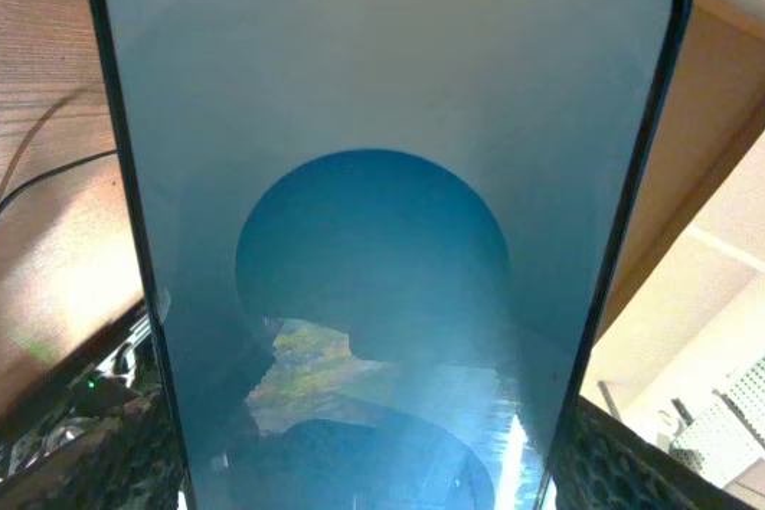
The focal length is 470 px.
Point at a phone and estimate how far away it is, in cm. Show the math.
Position in the image: (383, 141)
Endpoints: (137, 250), (618, 250)
Size in the image = 618 - 137 = 481 px
True size ≈ 7.9 cm
Distance from the camera = focal length × true size / size in the image = 470 × 7.9 / 481 = 7.7 cm
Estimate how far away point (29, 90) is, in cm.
30.4
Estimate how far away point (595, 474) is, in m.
0.078
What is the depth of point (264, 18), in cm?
6.4
